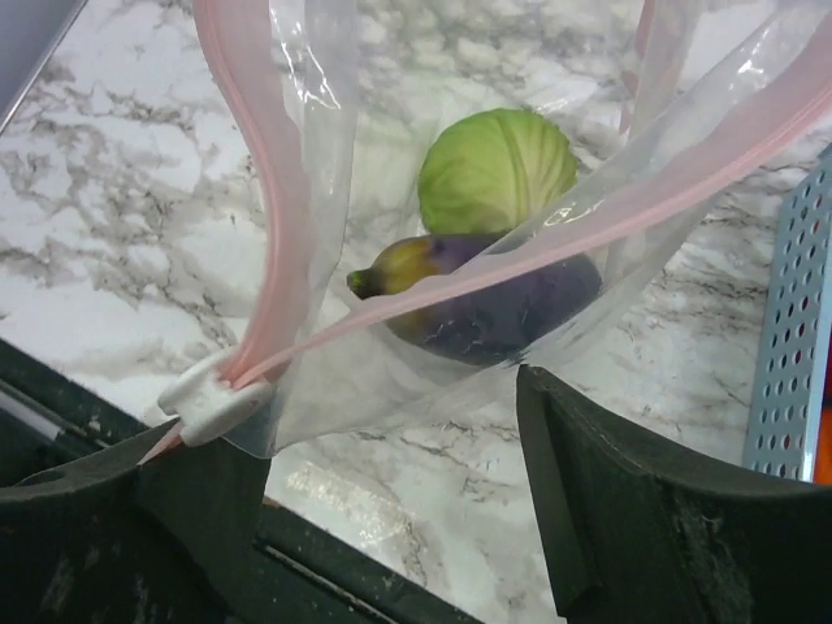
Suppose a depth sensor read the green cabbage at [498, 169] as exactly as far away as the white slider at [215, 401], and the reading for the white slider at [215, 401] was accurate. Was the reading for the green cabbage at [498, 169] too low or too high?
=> too low
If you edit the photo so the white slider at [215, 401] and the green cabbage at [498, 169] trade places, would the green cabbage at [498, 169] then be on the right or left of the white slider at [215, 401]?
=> left
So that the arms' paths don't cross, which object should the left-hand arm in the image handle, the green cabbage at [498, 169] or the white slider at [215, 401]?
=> the white slider
